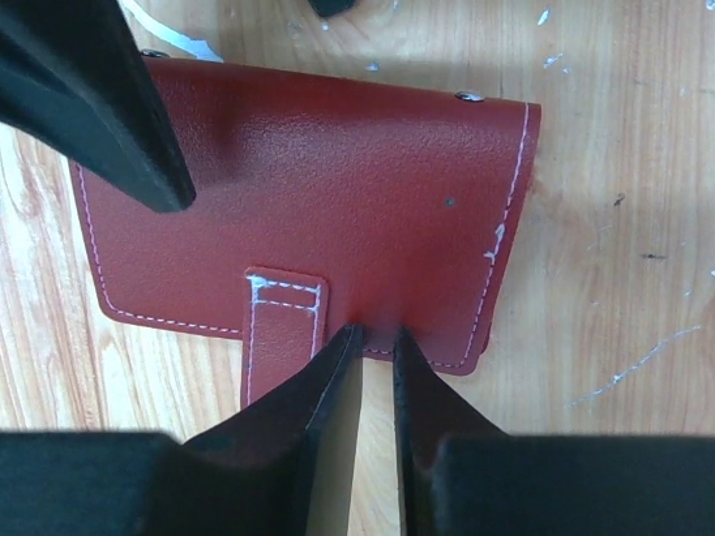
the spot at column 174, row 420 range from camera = 19.0 centimeters
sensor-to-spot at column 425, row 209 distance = 12.7 centimeters
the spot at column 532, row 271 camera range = 15.5 centimeters
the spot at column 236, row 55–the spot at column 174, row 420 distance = 11.7 centimeters
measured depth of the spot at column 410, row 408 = 8.9 centimeters
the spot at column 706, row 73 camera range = 13.4 centimeters
